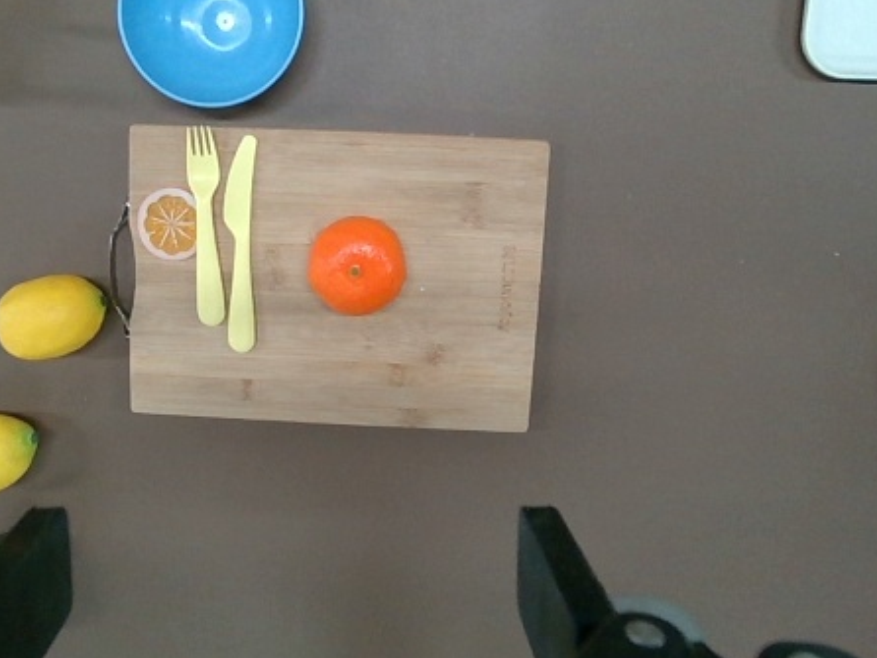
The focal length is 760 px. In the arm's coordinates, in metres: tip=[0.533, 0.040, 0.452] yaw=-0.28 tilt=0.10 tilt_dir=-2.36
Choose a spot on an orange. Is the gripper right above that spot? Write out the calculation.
Orange: pixel (358, 268)
Spot straight below the gripper: (357, 222)
Offset right in the picture: about 0.002 m
Offset up in the picture: about -0.029 m
Picture right, in the arm's axes = (cos(yaw), sin(yaw)) = (cos(-0.28), sin(-0.28)) = (0.961, -0.276)
Picture up, in the arm's axes = (-sin(yaw), cos(yaw)) = (0.276, 0.961)
Move = offset right * picture right + offset up * picture up = 0.002 * (0.961, -0.276) + (-0.029) * (0.276, 0.961) = (-0.006, -0.028) m
New position = tip + move = (0.533, 0.040) + (-0.006, -0.028) = (0.527, 0.012) m
Length of the move = sqrt((-0.006)^2 + (-0.028)^2) = 0.029 m
Lined up (within 0.02 m)? 0.029 >= 0.02, so no
